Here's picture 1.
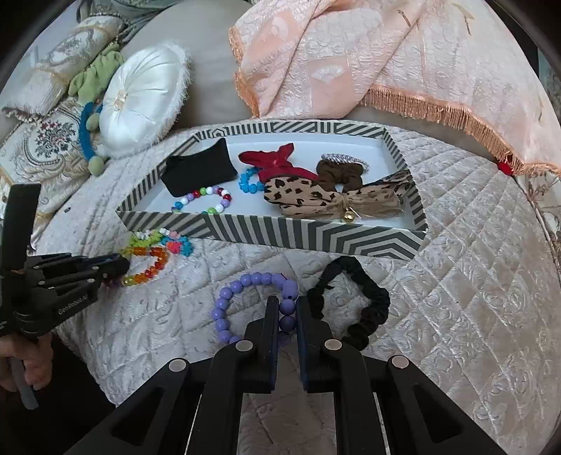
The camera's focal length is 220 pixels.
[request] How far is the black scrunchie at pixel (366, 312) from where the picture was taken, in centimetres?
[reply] 13.0 centimetres
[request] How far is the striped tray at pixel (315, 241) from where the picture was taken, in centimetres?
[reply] 16.7 centimetres
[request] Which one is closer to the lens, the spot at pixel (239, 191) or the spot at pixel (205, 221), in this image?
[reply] The spot at pixel (205, 221)
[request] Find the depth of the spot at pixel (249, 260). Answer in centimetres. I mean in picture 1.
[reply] 18.0 centimetres
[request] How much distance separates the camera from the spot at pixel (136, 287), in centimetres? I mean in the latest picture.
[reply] 17.3 centimetres
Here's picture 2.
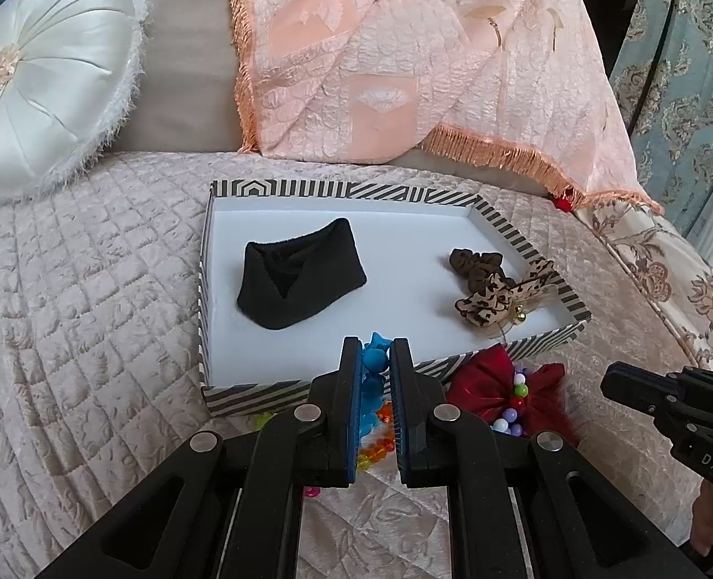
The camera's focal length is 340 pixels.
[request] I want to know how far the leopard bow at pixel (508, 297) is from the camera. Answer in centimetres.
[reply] 28.1 centimetres
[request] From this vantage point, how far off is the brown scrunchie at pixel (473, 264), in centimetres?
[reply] 30.9 centimetres
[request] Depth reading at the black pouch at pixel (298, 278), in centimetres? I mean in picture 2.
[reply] 21.5 centimetres
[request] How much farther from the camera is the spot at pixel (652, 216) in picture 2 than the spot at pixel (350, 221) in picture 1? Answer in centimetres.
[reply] 32.6 centimetres
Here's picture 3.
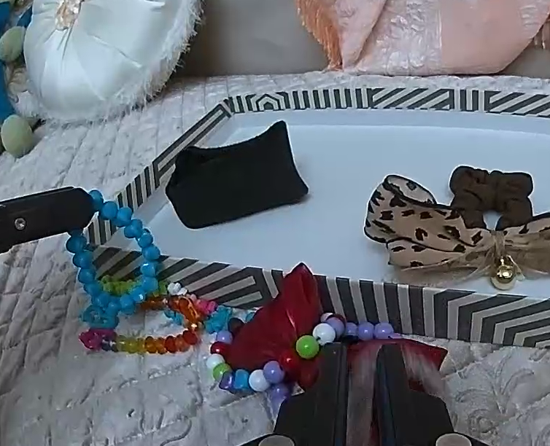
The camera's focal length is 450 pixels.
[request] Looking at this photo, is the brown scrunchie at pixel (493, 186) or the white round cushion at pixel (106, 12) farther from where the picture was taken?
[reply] The white round cushion
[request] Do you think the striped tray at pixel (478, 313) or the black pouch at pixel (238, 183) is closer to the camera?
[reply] The striped tray
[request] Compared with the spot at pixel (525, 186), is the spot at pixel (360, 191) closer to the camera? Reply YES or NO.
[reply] NO
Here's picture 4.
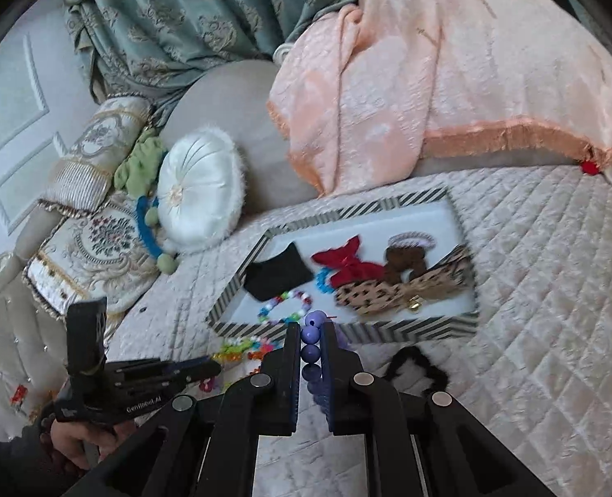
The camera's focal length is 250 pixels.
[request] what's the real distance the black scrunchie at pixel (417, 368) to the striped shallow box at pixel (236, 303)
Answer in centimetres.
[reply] 28.1 centimetres
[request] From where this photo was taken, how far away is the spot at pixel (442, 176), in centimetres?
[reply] 42.1 centimetres
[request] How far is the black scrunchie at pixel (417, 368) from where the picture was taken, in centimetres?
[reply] 17.9 centimetres
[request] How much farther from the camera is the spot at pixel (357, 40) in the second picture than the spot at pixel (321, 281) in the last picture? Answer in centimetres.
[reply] 6.7 centimetres
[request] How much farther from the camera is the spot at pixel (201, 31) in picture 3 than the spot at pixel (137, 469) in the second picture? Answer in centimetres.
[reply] 53.5 centimetres
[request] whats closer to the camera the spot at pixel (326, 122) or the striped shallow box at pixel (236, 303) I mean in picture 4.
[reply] The striped shallow box at pixel (236, 303)
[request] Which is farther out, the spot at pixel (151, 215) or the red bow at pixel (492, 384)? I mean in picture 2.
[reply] The spot at pixel (151, 215)
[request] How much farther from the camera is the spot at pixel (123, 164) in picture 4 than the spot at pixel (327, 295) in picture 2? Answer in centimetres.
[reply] 51.8 centimetres
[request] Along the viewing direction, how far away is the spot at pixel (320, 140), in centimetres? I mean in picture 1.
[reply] 30.6 centimetres
